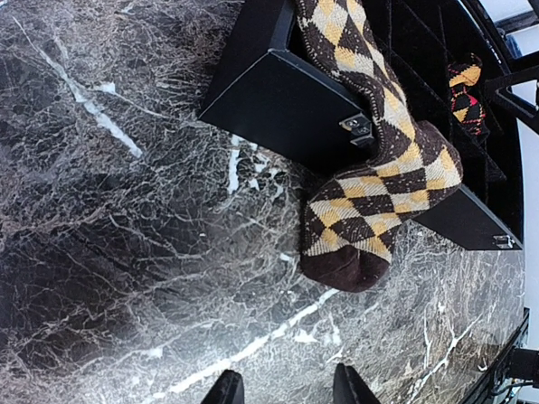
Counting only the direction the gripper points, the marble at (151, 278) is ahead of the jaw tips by 0.056 m.
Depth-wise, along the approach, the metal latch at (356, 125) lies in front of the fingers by 0.075 m.
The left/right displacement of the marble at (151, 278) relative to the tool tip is 0.068 m left.
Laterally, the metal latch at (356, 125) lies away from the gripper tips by 0.031 m right.
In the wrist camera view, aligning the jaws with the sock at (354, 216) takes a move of 0.045 m right and 0.006 m up.
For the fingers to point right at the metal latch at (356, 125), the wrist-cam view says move up.
